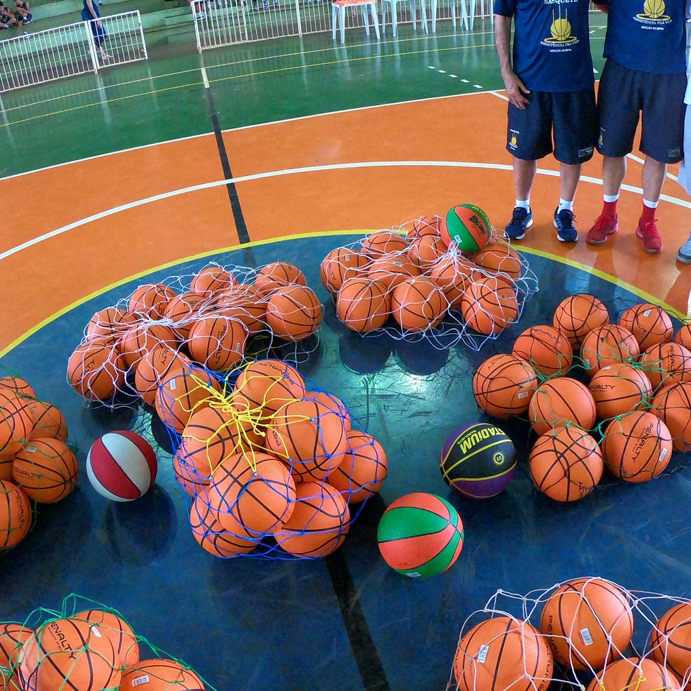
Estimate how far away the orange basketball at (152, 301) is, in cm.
568.8
